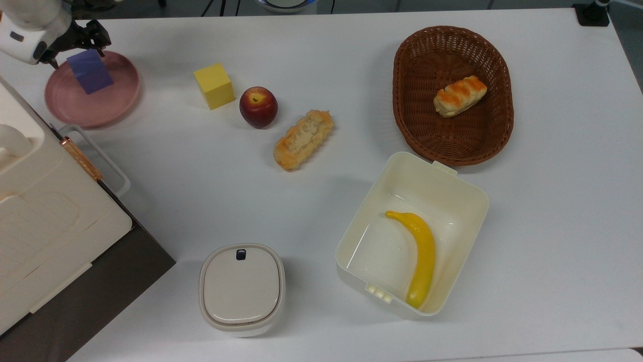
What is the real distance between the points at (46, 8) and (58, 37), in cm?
8.5
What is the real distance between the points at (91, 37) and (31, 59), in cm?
18.1
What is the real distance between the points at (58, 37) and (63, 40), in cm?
1.5
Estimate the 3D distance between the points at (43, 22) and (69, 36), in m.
0.083
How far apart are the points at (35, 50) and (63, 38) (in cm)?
6.6
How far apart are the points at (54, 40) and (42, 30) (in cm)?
5.7
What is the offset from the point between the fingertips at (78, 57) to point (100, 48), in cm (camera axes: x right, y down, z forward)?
5.3, -1.4, -1.6
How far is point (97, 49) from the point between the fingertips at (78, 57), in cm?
5.9
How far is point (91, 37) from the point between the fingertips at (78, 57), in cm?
6.6
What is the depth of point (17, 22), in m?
0.688
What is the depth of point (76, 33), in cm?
80.1
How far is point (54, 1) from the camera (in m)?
0.695
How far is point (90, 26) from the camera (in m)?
0.832
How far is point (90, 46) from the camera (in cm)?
86.0
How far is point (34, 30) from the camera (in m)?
0.709
